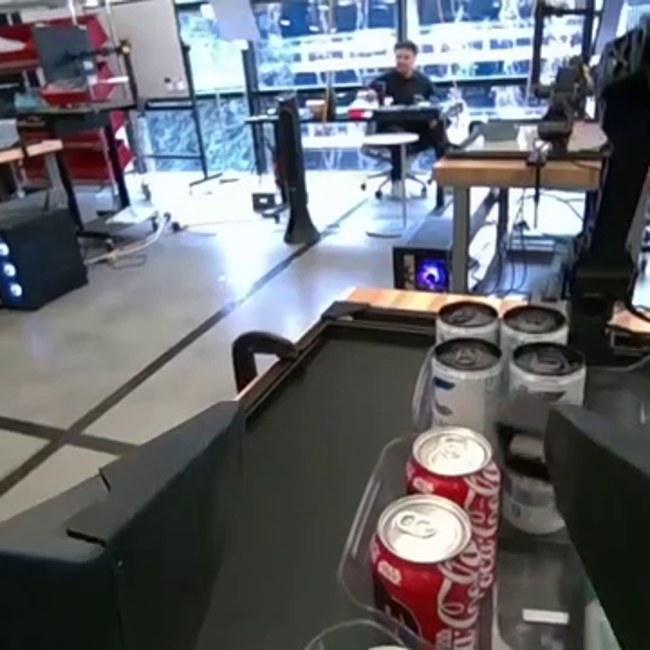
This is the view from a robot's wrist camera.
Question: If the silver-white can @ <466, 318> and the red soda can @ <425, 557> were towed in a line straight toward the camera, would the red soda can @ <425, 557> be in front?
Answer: yes

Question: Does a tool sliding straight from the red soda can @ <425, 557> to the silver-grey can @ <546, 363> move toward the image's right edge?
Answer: yes

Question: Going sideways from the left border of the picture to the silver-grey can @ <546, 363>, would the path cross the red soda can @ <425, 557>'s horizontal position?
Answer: yes

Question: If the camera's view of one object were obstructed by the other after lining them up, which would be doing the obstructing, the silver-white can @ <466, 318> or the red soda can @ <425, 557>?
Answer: the red soda can

